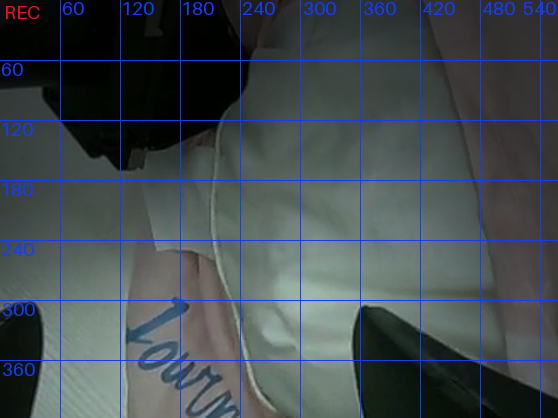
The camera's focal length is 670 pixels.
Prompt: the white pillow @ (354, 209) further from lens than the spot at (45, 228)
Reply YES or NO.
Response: NO

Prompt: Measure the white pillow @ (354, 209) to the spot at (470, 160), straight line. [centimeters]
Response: I'd say 3.3 cm.

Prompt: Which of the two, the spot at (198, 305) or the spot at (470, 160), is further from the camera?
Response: It's the spot at (198, 305).

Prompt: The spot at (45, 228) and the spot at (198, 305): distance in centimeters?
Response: About 10.4 cm.

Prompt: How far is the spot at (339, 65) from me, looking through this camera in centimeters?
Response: 20.7 cm from the camera.

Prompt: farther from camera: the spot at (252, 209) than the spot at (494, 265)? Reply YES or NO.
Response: YES

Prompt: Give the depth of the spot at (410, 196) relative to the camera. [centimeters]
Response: Depth: 18.6 cm.

